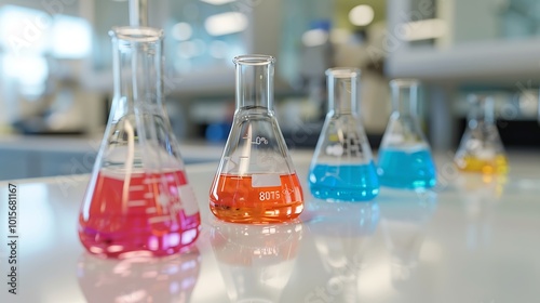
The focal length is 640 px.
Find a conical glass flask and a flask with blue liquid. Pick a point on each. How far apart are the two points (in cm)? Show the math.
Conical glass flask: at (137, 163), depth ≈ 43.6 cm
Flask with blue liquid: at (342, 146), depth ≈ 62.8 cm
Offset in the image plane ≈ 16.3 cm
Depth offset = 62.8 - 43.6 = 19.2 cm
Total distance = √(offset in the image plane² + depth offset²) = √(16.3² + 19.2²) = 25.2 cm
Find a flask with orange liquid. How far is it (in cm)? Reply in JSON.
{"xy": [255, 155], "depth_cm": 52.7}
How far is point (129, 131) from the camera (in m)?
0.45
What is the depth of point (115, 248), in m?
0.42
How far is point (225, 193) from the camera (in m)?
0.52
